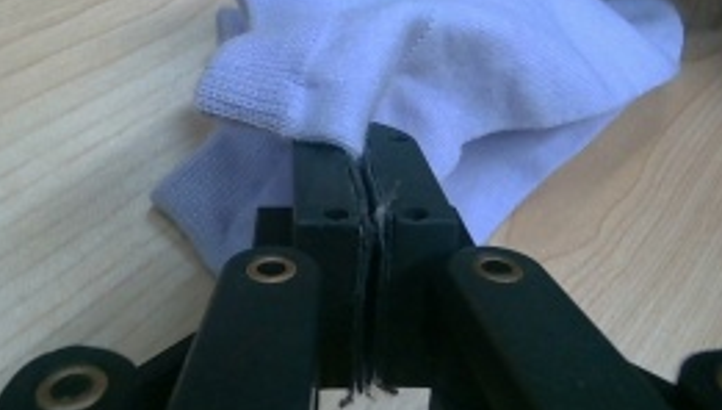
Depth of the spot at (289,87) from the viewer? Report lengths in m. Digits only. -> 0.102
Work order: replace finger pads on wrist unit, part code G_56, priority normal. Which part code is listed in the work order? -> The part code listed is G_56.
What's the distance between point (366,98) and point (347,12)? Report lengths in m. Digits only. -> 0.021
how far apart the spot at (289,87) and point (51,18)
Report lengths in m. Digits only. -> 0.090
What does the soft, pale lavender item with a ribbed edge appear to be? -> It appears to be a knitted sock.
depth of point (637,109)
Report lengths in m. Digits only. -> 0.209
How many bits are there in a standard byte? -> Eight bits
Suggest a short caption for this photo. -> Lavender fabric at the gripper's jaws
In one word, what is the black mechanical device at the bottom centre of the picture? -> Gripper
